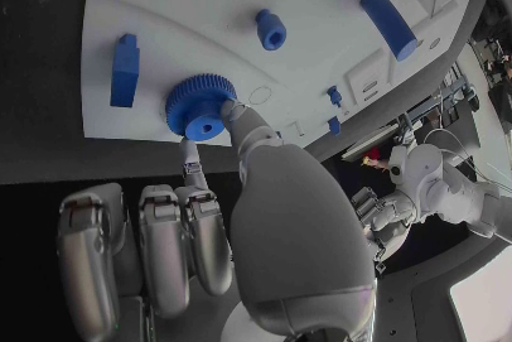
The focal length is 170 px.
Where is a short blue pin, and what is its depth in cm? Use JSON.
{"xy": [270, 29], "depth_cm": 6.6}
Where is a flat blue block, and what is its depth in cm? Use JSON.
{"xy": [125, 70], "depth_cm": 6.0}
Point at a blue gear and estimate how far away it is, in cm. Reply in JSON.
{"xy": [201, 105], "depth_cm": 11.7}
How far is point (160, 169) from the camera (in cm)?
23.5
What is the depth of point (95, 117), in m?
0.102
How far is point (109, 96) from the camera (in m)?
0.093
